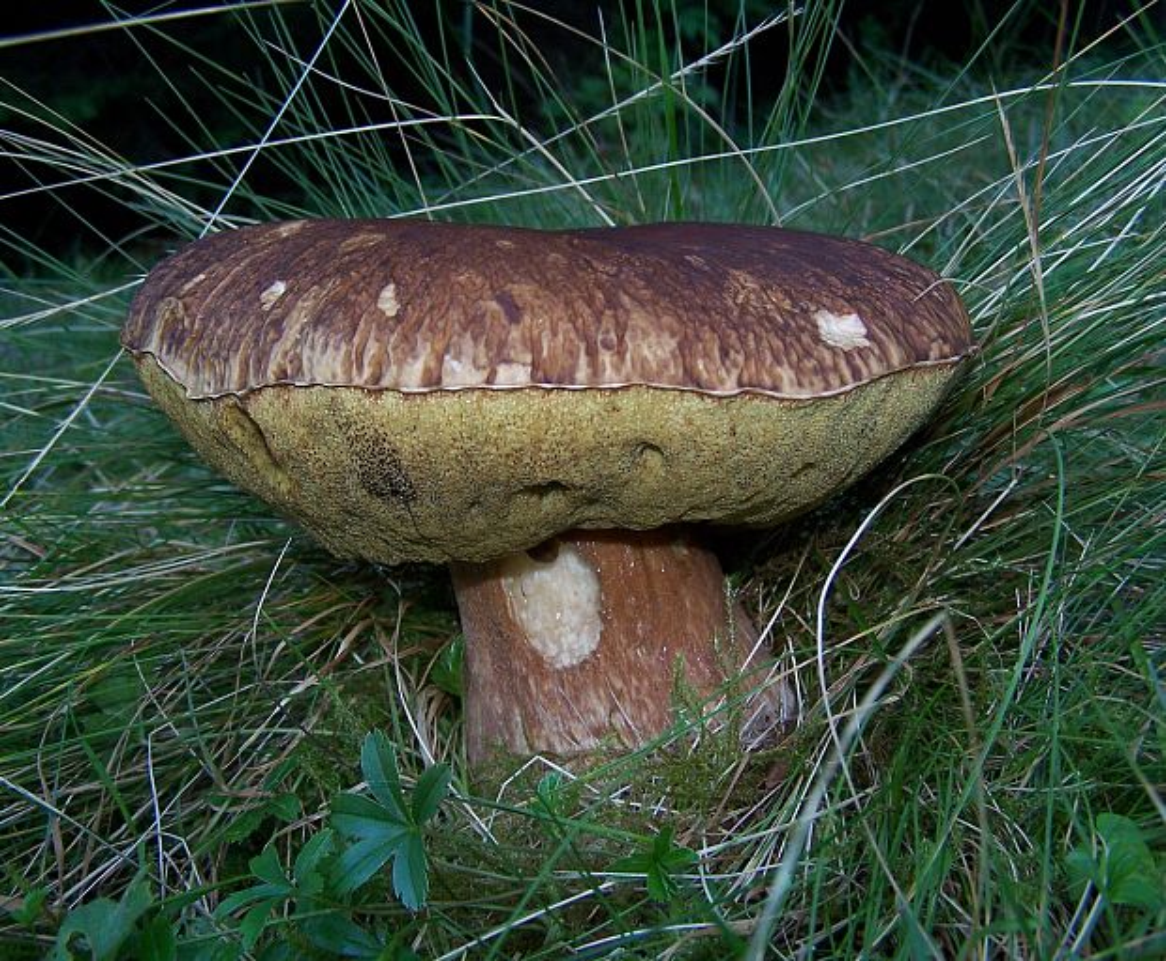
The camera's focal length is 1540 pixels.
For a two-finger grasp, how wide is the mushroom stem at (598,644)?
2.9 inches
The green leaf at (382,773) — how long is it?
0.8 inches
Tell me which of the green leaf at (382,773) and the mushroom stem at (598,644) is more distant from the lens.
the mushroom stem
